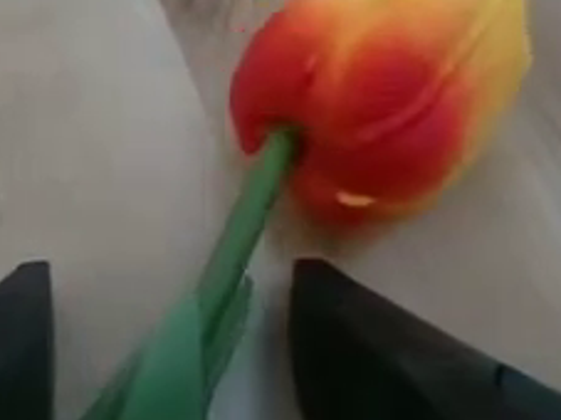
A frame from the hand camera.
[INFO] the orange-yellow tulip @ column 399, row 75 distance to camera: 0.095 metres
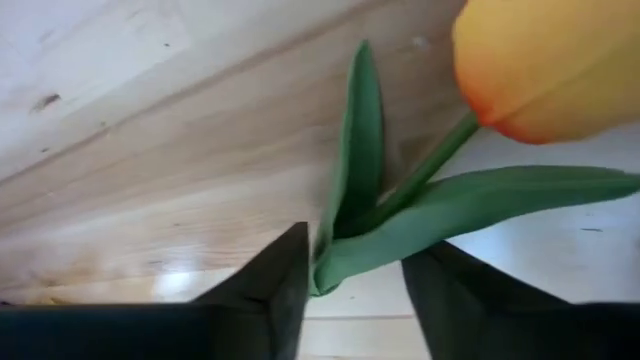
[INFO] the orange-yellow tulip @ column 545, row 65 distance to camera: 0.061 metres
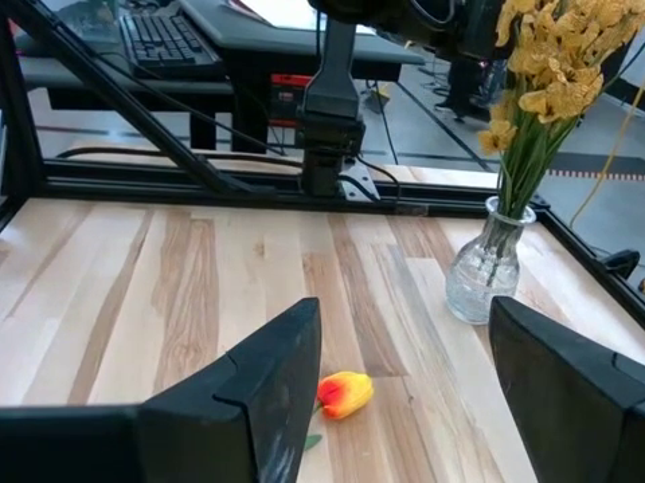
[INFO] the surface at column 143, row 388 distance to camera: 0.365 metres
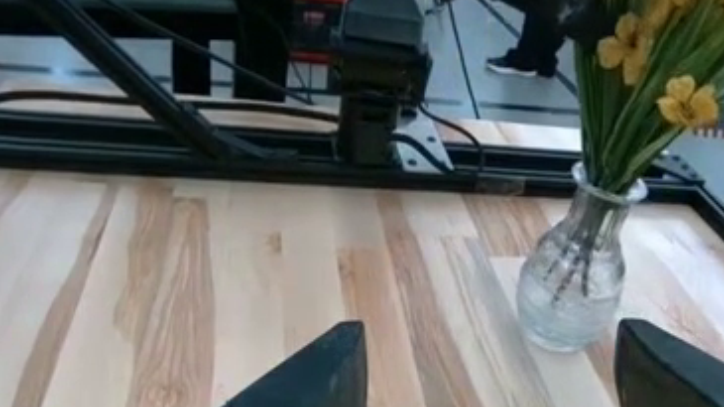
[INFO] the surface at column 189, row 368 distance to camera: 0.416 metres
